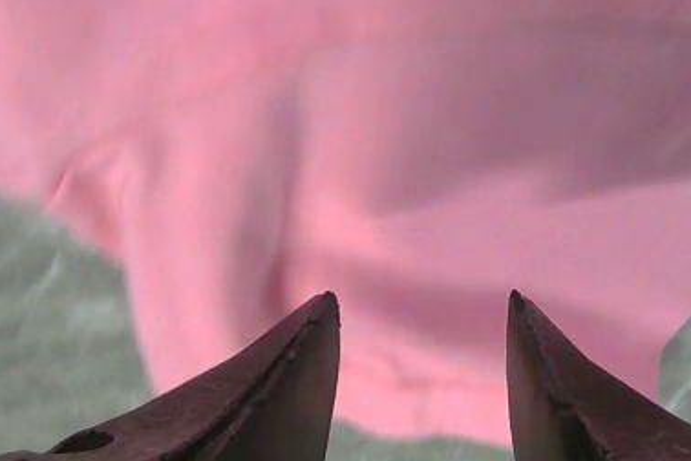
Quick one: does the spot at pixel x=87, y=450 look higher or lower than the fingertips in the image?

lower

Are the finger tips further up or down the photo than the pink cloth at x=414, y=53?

down

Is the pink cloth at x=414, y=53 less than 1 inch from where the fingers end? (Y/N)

N

